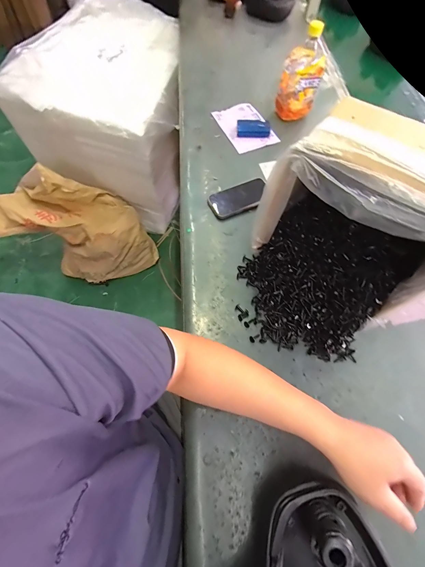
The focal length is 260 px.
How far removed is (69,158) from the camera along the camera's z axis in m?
1.124

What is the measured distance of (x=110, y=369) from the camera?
0.201m

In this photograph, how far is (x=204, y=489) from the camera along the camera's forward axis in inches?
15.22

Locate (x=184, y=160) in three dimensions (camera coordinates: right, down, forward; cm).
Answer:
(-7.4, -33.0, 70.0)

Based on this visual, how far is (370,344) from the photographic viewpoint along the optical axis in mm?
482

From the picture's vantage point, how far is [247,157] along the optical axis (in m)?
0.698

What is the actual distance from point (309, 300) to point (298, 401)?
0.207 m

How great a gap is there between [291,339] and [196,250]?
0.267 m

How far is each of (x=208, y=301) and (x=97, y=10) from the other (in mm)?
1425

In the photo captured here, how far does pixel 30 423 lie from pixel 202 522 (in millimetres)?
366

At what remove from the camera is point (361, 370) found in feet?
1.534

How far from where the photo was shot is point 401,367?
1.561 ft

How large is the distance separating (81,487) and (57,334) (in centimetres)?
10.8

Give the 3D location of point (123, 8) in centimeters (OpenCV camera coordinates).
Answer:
(-39.1, -120.1, 113.9)

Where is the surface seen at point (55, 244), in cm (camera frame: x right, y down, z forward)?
(-88.7, -22.1, 147.0)

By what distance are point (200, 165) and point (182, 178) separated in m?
0.061

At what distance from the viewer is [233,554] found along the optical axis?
1.167ft

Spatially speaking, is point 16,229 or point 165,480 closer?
point 165,480

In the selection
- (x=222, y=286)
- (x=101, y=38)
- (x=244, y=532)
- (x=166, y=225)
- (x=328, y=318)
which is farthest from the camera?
(x=166, y=225)

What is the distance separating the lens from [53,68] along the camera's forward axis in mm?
837

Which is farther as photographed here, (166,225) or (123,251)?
(166,225)

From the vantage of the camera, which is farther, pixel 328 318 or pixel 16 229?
pixel 16 229

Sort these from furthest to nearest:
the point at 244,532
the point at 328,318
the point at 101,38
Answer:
1. the point at 101,38
2. the point at 328,318
3. the point at 244,532
